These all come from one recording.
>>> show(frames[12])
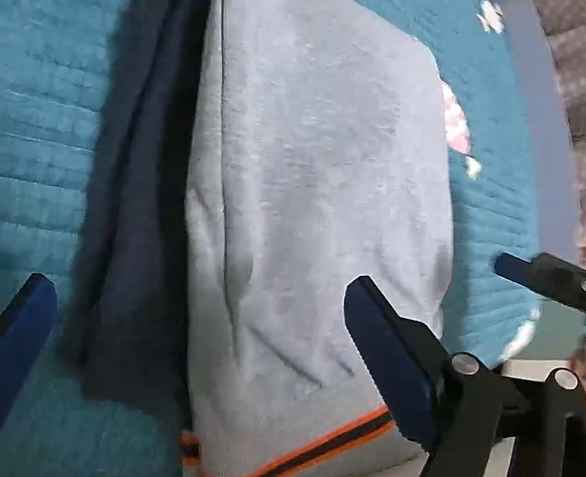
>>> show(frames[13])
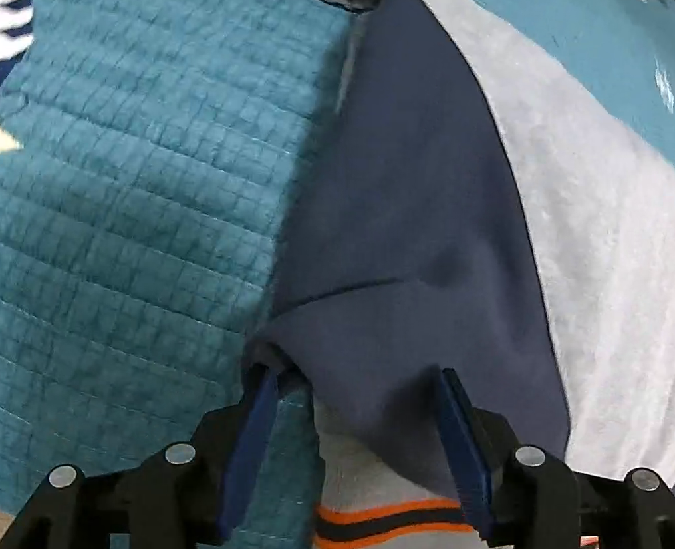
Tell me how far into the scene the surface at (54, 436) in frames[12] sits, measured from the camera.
13.7 centimetres

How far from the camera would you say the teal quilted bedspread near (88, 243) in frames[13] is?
13.7 centimetres

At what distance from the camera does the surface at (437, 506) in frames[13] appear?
13.0 centimetres

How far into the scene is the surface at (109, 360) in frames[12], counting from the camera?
14.4 centimetres

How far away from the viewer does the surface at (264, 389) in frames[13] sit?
10.2 centimetres

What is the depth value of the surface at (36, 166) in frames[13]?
13.0 centimetres

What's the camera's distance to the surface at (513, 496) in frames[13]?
6.6 centimetres

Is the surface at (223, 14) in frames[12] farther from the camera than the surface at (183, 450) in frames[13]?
Yes

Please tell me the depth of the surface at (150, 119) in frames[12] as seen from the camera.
15.1 centimetres

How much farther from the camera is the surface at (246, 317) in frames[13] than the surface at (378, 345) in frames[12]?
5.7 centimetres

